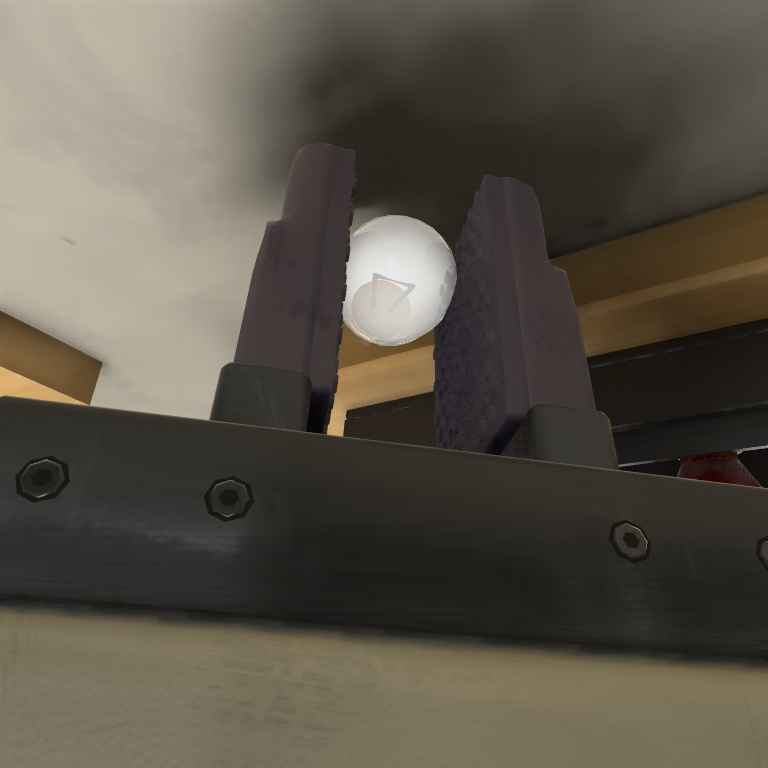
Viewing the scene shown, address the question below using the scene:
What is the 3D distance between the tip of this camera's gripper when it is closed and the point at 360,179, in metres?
0.025

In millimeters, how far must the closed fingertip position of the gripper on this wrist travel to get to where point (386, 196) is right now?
25

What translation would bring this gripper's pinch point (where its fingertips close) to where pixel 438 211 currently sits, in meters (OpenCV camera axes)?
(0.010, -0.012, 0.024)

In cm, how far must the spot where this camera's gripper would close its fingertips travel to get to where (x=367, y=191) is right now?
2.6

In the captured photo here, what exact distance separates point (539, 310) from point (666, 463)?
0.413 feet

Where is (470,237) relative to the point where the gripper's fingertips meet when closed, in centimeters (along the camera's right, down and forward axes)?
(1.3, 0.2, -1.1)

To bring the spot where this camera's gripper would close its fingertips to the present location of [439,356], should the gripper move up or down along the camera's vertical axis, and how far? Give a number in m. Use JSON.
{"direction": "down", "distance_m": 0.024}

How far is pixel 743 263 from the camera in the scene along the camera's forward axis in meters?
0.135

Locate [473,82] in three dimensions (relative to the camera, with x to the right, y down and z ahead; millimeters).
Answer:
(17, -58, 120)

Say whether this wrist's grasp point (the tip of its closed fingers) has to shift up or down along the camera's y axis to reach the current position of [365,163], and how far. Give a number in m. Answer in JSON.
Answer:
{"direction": "up", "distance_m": 0.020}

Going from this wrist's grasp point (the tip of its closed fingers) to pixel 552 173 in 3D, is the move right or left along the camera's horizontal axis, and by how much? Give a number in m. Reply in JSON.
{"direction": "right", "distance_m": 0.034}

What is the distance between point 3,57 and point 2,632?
117mm

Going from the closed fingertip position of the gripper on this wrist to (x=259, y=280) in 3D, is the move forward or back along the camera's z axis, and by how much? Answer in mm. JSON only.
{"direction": "back", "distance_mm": 39}

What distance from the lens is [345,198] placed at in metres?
0.103

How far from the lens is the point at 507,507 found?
0.224ft

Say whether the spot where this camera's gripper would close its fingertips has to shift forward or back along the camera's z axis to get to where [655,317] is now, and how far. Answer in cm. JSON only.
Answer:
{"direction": "forward", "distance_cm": 2.3}

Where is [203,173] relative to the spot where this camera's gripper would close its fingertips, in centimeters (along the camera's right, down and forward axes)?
(-4.5, -1.9, 1.8)

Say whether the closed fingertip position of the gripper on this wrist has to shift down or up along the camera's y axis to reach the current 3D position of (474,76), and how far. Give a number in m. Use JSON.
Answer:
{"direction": "up", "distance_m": 0.029}

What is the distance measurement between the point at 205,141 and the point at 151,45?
23mm

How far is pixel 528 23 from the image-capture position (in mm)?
109
